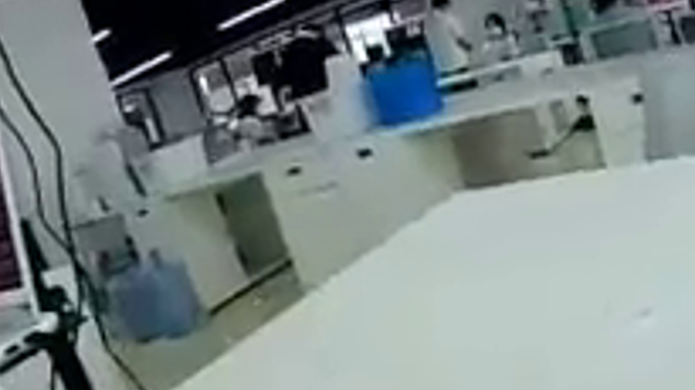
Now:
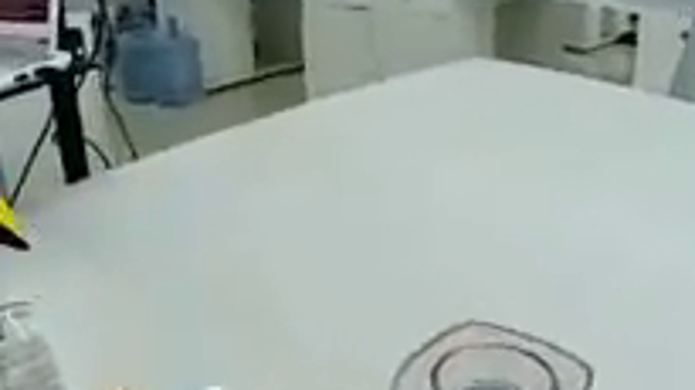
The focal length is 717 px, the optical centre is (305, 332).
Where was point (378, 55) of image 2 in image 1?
[358, 227]
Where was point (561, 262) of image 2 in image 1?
[611, 367]
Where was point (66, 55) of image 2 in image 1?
[52, 316]
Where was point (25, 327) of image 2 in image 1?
out of view
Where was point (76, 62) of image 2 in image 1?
[65, 319]
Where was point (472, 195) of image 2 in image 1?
[499, 331]
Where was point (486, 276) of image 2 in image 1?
out of view
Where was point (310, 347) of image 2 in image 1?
out of view
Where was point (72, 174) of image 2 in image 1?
out of view
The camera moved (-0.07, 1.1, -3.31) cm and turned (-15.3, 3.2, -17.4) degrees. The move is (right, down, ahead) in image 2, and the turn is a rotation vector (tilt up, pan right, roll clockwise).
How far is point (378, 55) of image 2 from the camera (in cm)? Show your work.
Same point in image 1: (358, 227)
Lens distortion: too large to triangulate
Depth by eye ≈ 283.2 cm
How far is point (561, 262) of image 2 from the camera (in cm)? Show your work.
Same point in image 1: (611, 367)
Lens distortion: too large to triangulate
Depth by eye ≈ 52.8 cm
